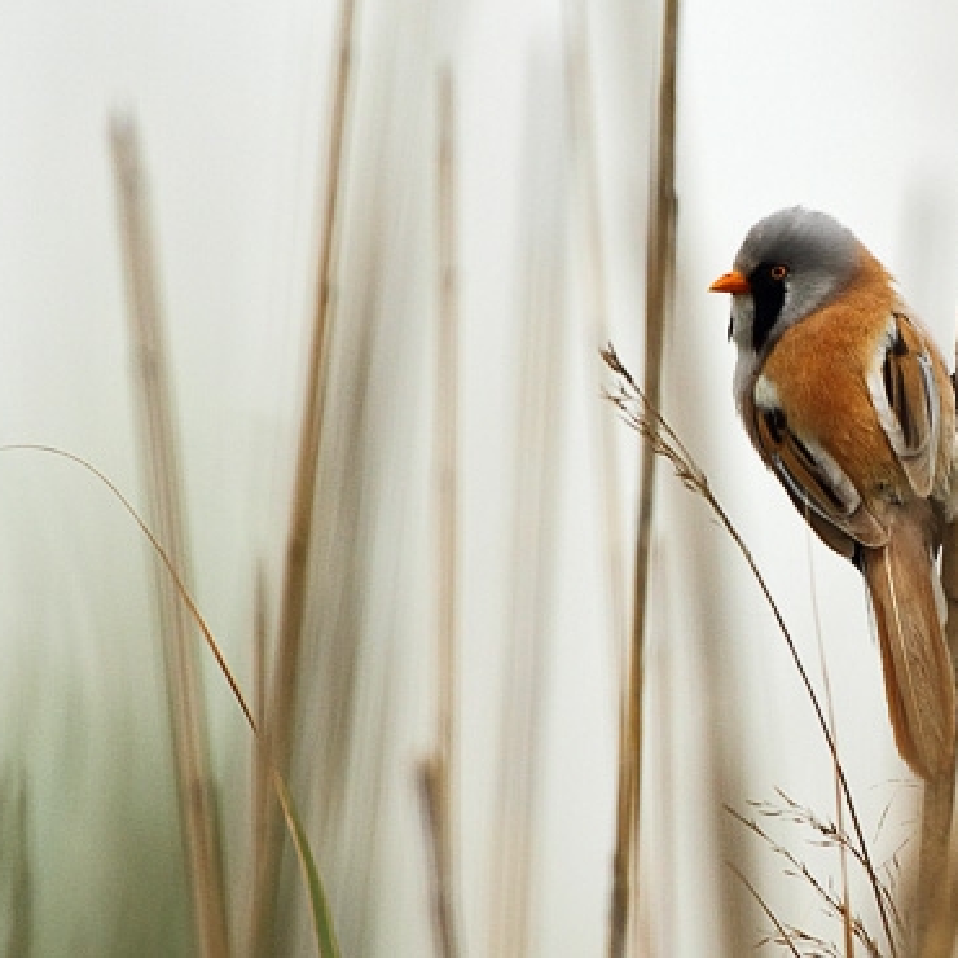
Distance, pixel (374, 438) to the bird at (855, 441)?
roughly 129mm

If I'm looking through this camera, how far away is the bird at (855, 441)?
roughly 551mm

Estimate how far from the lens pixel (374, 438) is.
roughly 473mm

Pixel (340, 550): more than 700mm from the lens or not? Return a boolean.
false

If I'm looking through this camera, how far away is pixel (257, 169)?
roughly 534mm

